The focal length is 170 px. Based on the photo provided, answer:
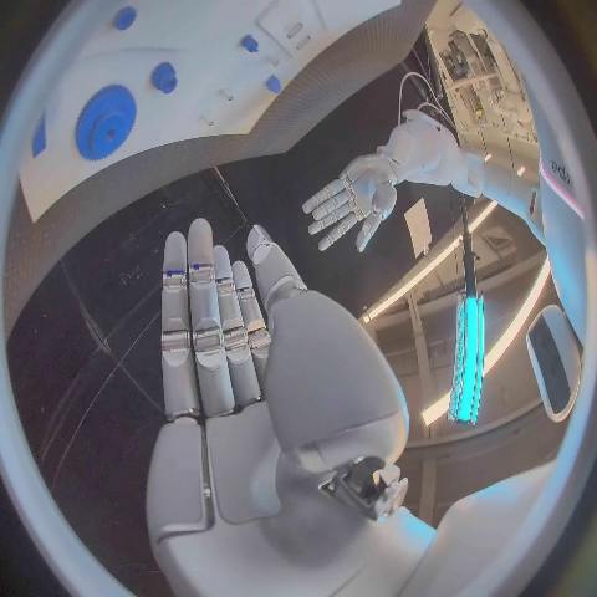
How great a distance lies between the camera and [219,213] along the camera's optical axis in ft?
2.665

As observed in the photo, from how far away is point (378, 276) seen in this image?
1154 millimetres

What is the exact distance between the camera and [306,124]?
1.634 ft

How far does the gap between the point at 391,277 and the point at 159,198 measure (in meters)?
1.495

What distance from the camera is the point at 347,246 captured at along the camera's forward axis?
3.379 ft

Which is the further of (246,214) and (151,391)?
(246,214)

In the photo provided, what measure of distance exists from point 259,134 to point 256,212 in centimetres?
59.5

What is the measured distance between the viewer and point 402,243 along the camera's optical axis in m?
1.041

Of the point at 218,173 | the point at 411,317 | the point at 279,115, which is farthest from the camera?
the point at 411,317

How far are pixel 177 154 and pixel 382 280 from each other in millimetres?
1306

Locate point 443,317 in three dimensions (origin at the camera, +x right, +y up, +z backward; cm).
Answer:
(263.5, -28.0, -223.6)

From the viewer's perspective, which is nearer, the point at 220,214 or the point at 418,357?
the point at 220,214

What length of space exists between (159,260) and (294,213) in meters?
0.748

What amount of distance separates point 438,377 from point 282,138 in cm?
323.2

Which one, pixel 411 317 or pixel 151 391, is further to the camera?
pixel 411 317

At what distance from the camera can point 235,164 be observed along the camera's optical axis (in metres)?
0.810

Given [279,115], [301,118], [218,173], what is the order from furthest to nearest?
1. [218,173]
2. [301,118]
3. [279,115]

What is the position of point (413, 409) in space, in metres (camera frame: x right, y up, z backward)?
(1.980, -1.478, -2.105)

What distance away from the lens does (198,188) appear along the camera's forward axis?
70.2cm

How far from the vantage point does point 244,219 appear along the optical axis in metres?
0.942

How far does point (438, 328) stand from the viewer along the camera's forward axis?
2235 mm

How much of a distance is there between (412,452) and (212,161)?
2.256m

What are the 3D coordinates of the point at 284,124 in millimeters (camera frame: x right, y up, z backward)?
(-27, 410, -394)
